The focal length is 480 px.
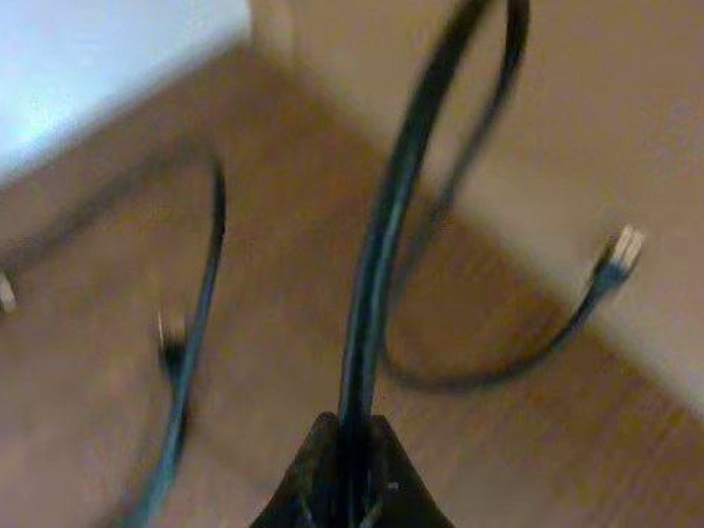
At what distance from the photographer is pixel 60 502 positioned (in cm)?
21.2

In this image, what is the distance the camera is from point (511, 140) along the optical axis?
24.1 centimetres

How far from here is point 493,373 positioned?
0.251 meters

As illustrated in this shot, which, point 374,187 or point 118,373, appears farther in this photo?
point 374,187

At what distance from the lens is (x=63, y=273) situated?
25.7cm

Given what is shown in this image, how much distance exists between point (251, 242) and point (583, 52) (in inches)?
7.33

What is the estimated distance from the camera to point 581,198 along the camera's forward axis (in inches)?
9.06

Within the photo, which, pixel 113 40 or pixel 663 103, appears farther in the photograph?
pixel 113 40

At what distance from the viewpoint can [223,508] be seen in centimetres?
21.6

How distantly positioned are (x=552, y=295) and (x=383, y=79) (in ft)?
0.529

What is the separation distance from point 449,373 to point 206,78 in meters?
0.247

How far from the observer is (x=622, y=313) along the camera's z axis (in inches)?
9.99

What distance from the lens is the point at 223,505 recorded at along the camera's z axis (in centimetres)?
21.7

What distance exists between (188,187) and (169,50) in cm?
9.7

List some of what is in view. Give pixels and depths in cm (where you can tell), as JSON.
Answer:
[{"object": "black cable", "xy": [389, 220]}, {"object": "plug", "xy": [618, 250], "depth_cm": 23.2}]

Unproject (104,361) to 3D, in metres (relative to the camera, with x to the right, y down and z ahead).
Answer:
(-0.124, 0.049, 0.239)

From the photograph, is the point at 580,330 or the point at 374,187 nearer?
the point at 580,330

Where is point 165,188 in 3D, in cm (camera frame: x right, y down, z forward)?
(-11.1, -4.5, 28.3)
